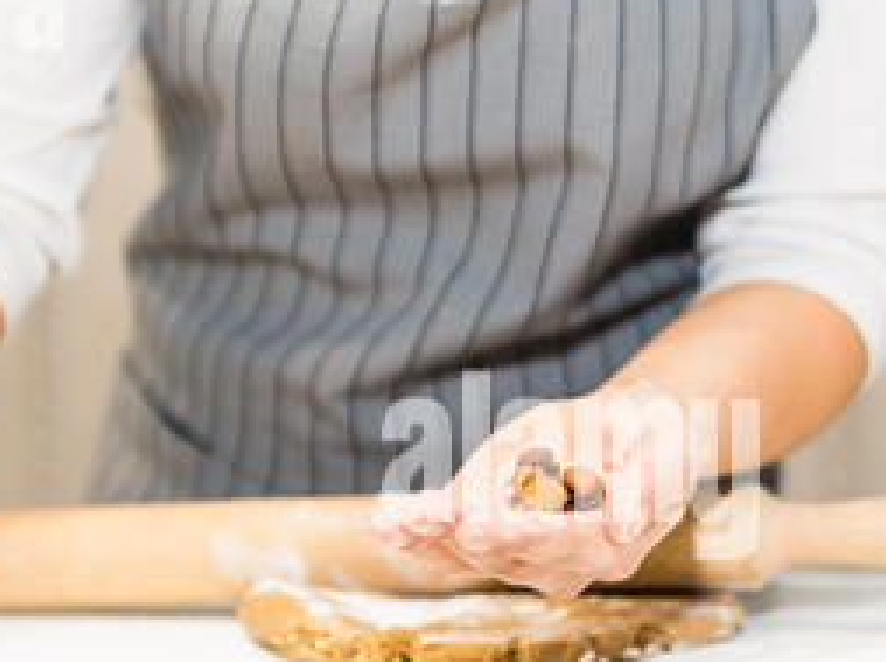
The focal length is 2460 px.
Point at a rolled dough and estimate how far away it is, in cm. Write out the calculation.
Pixel: (481, 628)
Endpoints: (243, 625), (737, 628)
Apparent span = sqrt((737 - 243)**2 + (628 - 625)**2) = 494 px
Physical span ~ 20.3 cm
Depth = focal length * physical span / apparent span = 2460 * 20.3 / 494 = 101.1 cm
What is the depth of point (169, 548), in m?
1.11
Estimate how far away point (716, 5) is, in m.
1.14
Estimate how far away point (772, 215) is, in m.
1.18
